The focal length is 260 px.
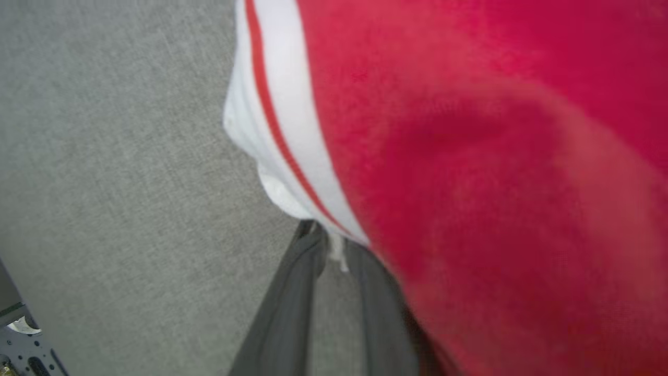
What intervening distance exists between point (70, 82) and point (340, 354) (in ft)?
0.493

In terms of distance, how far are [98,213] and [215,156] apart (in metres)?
0.058

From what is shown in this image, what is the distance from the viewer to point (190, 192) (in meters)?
0.095

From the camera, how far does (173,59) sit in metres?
0.085

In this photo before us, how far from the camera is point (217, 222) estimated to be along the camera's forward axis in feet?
0.317

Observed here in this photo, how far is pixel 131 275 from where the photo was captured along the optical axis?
0.105 m

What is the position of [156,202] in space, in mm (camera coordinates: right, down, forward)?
(-68, 7, 97)

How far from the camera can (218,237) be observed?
0.098m

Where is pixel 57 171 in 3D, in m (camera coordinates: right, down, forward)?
(-0.112, -0.006, 0.098)

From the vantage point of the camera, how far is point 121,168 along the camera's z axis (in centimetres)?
9.5

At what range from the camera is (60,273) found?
0.345 feet

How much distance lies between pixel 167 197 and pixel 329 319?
80 mm

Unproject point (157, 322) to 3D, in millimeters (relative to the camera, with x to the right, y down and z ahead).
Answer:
(-78, 61, 109)

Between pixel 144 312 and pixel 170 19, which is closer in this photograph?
pixel 170 19

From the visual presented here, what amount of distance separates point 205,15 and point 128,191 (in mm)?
71

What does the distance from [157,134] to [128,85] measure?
0.020 metres

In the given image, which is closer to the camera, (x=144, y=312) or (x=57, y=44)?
(x=57, y=44)

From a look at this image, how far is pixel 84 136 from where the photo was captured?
0.094 m

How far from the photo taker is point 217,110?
0.088m

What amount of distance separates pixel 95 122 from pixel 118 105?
0.012 metres
